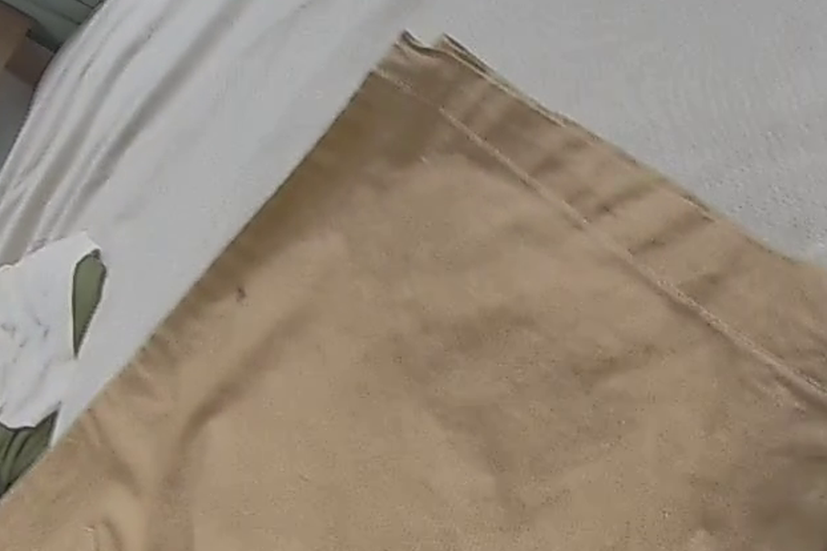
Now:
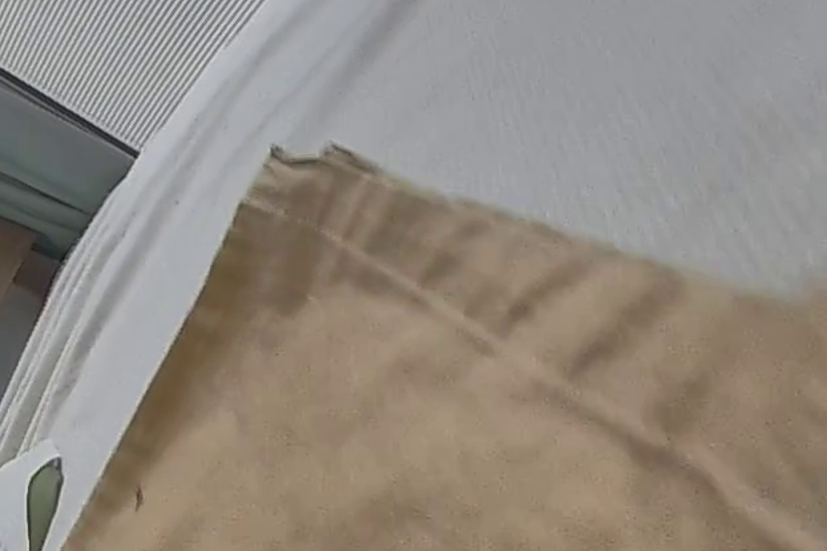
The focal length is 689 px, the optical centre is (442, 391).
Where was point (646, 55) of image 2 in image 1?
[716, 53]
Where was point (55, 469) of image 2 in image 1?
[95, 259]
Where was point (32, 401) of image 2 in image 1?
[44, 190]
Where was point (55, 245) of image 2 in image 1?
[49, 33]
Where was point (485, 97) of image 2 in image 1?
[586, 36]
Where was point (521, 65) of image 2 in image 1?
[619, 20]
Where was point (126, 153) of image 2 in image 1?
out of view
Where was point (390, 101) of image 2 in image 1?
out of view
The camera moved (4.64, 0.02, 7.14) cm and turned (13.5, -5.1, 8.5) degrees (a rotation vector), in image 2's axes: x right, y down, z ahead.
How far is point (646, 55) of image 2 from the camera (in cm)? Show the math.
Match in image 1: (716, 53)
Lens distortion: too large to triangulate
Depth ≈ 13.1 cm
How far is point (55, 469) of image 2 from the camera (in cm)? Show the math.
Match in image 1: (95, 259)
Lens distortion: too large to triangulate
Depth ≈ 42.3 cm
